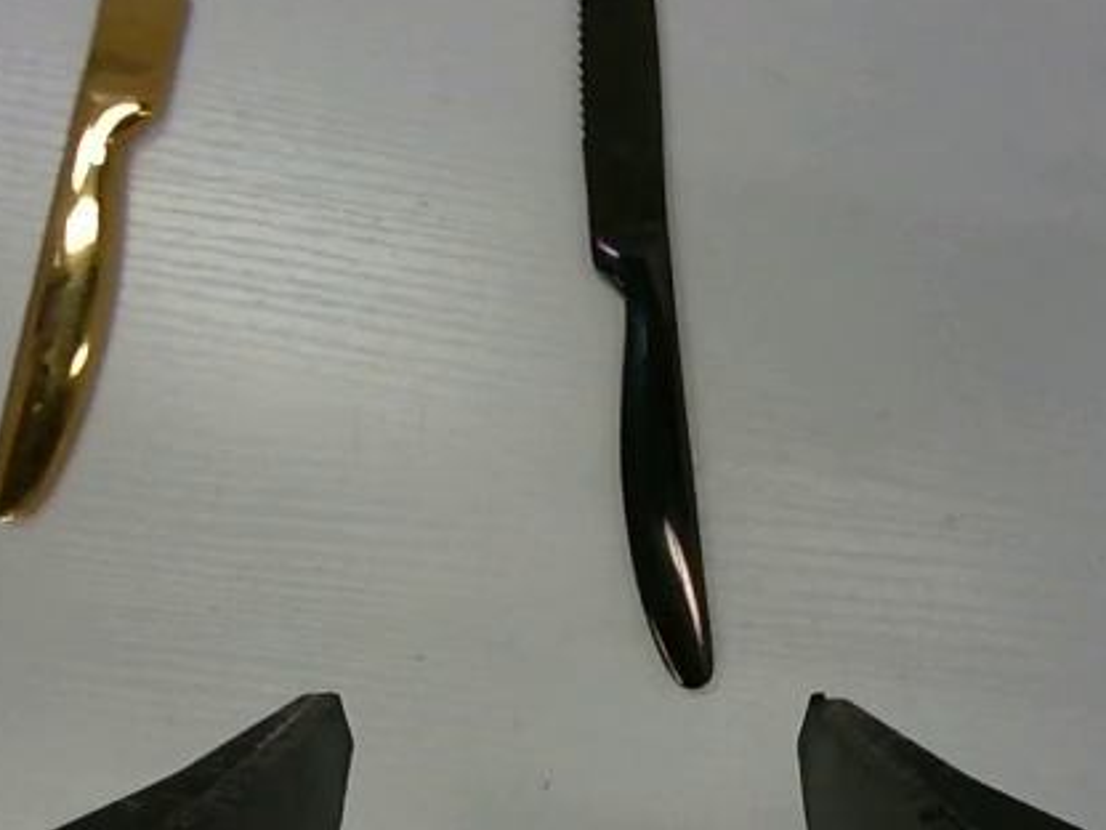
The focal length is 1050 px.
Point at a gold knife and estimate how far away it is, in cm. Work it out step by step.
Position in the image: (73, 285)
Edges: (49, 218), (119, 235)
Span in pixels = sqrt((119 - 49)**2 + (235 - 218)**2) = 72 px
Real span ~ 1.7 cm
Distance from the camera = focal length * real span / span in pixels = 1050 * 1.7 / 72 = 24.8 cm
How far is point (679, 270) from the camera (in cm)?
25.1
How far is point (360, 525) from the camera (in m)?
0.252
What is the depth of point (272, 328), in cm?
25.1
